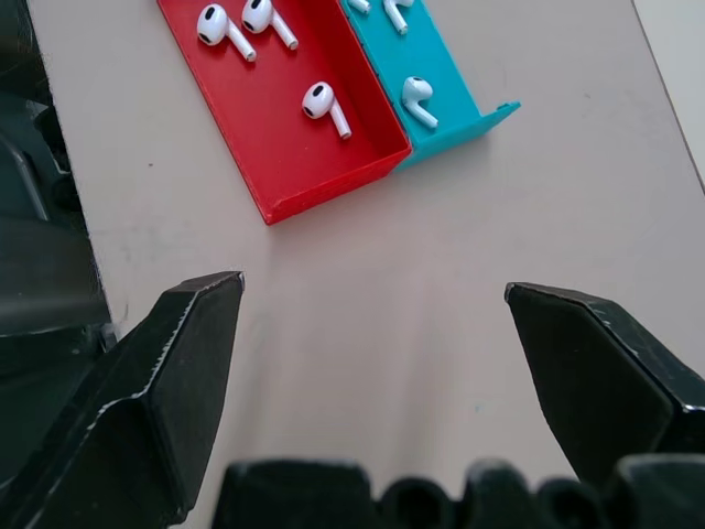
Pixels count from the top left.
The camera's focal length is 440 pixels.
[request] Work out how far the spot at (x=291, y=133) is from the camera's viewpoint. Use a full sentence.
[reply] The distance between the camera and the spot at (x=291, y=133) comes out to 8.7 in.
[request] Check: the spot at (x=206, y=306) nearer than 6 in to camera? Return a boolean.
[reply] True
[request] How far away does the spot at (x=583, y=330) sit from the point where this was shot? Use a full sentence.
[reply] The photo places the spot at (x=583, y=330) at a depth of 2.9 in.
[request] depth of the spot at (x=431, y=380)
Use a full sentence.
[reply] From the lens, the spot at (x=431, y=380) is about 8.6 in away.
[request] the depth at the trays seen at (x=296, y=153)? Use a full sentence.
[reply] The range from the camera to the trays seen at (x=296, y=153) is 8.7 in.
[request] Please tell me the depth of the spot at (x=107, y=198) as seen from the camera. Use a full sentence.
[reply] The spot at (x=107, y=198) lies at roughly 7.6 in from the camera.
